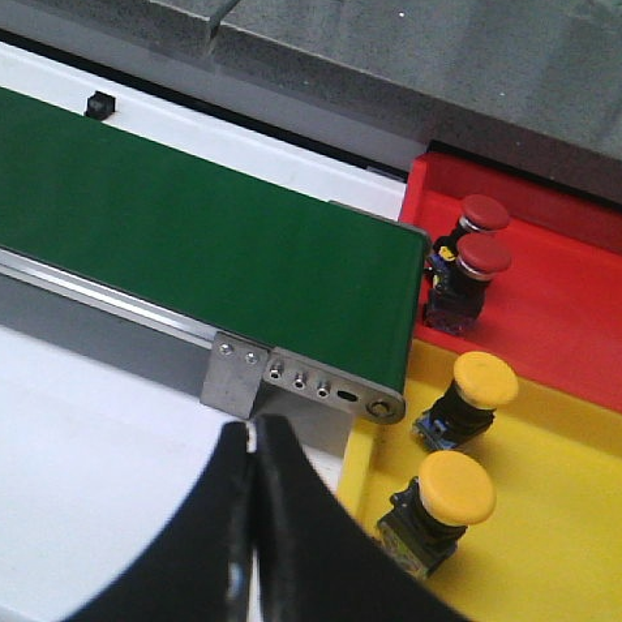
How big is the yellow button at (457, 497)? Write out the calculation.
Real size ≈ 3.5 cm
Edges: (457, 451), (457, 524)
Apparent size = 524 - 451 = 73 px
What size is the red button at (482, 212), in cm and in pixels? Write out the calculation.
Real size ≈ 3.5 cm
Edges: (463, 212), (507, 212)
Apparent size = 507 - 463 = 44 px
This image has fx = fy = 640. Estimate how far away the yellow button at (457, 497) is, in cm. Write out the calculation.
Distance from the camera = focal length × real size / apparent size = 640 × 3.5 / 73 = 30.7 cm
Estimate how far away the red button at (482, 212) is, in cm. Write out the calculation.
Distance from the camera = focal length × real size / apparent size = 640 × 3.5 / 44 = 50.9 cm
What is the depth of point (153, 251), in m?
0.395
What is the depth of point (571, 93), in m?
0.626
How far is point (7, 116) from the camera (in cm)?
46.3
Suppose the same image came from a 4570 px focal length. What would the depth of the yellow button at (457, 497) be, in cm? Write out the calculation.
Distance from the camera = focal length × real size / apparent size = 4570 × 3.5 / 73 = 219.1 cm
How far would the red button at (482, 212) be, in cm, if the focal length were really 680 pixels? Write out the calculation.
Distance from the camera = focal length × real size / apparent size = 680 × 3.5 / 44 = 54.1 cm
